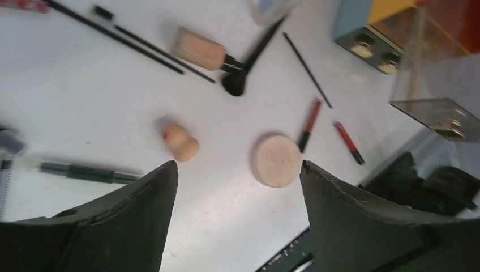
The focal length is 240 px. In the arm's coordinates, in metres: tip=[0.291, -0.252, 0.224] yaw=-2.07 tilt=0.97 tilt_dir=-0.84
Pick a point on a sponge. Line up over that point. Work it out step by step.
Sponge: at (181, 143)
Going straight down, the gripper lands at: (179, 152)
Gap right in the picture ≈ 0.003 m
Gap up in the picture ≈ 0.011 m
Picture right, in the arm's axes = (cos(yaw), sin(yaw)) = (cos(-2.07), sin(-2.07)) = (-0.479, -0.878)
Picture up, in the arm's axes = (-sin(yaw), cos(yaw)) = (0.878, -0.479)
Move = gap right * picture right + gap up * picture up = 0.003 * (-0.479, -0.878) + 0.011 * (0.878, -0.479) = (0.008, -0.008) m
New position = tip + move = (0.291, -0.252) + (0.008, -0.008) = (0.299, -0.260) m
Length of the move = sqrt(0.008^2 + (-0.008)^2) = 0.011 m
Lined up before the move (within 0.02 m)? 0.011 < 0.02, so yes
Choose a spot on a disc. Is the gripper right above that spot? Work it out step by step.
Disc: at (276, 161)
Going straight down, the gripper lands at: (179, 152)
Gap right in the picture ≈ 0.161 m
Gap up in the picture ≈ -0.020 m
Picture right, in the arm's axes = (cos(yaw), sin(yaw)) = (cos(-2.07), sin(-2.07)) = (-0.479, -0.878)
Picture up, in the arm's axes = (-sin(yaw), cos(yaw)) = (0.878, -0.479)
Move = gap right * picture right + gap up * picture up = 0.161 * (-0.479, -0.878) + (-0.020) * (0.878, -0.479) = (-0.095, -0.132) m
New position = tip + move = (0.291, -0.252) + (-0.095, -0.132) = (0.196, -0.384) m
Length of the move = sqrt((-0.095)^2 + (-0.132)^2) = 0.163 m
Lined up (within 0.02 m)? 0.163 >= 0.02, so no
